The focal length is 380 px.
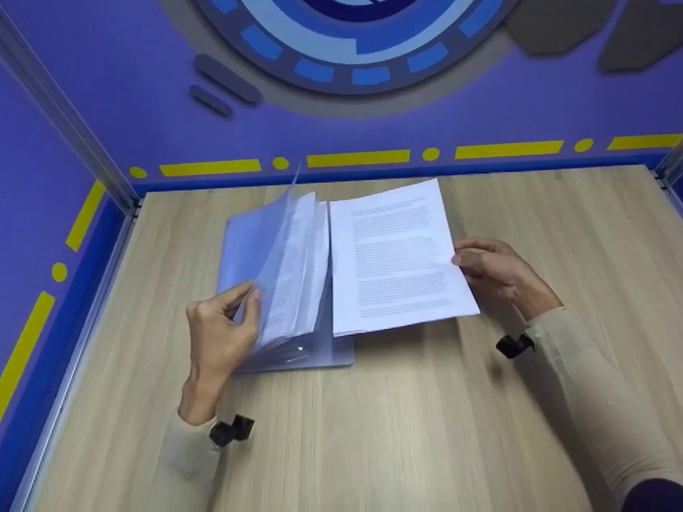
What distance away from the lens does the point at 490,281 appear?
2.056 ft

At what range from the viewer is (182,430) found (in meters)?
0.43

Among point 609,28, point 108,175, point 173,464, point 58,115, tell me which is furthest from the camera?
point 108,175

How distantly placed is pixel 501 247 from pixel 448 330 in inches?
6.37

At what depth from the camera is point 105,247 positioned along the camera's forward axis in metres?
0.81

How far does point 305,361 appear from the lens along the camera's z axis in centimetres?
60.9

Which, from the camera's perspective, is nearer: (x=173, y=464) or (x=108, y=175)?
(x=173, y=464)

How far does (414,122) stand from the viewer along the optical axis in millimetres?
739

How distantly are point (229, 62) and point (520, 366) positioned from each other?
2.250 feet

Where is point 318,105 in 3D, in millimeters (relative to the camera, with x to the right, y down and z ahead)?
(-43, -284, 704)

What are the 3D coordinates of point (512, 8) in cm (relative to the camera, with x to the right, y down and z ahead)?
(26.1, -37.7, 56.9)

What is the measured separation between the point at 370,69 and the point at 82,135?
55.7 centimetres

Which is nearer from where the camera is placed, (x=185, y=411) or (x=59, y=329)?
(x=185, y=411)

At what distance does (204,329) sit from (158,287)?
0.33 m

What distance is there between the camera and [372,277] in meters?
0.63

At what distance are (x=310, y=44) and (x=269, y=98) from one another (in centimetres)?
12.7

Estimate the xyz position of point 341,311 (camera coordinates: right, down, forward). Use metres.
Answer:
(-0.001, 0.086, 0.587)

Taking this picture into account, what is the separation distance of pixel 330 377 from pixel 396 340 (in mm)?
122

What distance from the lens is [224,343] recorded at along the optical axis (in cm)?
44.5

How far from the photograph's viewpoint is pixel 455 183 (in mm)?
820

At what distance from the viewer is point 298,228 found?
672 mm

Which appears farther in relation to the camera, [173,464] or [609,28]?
[609,28]

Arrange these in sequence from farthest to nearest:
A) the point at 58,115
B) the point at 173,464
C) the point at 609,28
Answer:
1. the point at 58,115
2. the point at 609,28
3. the point at 173,464
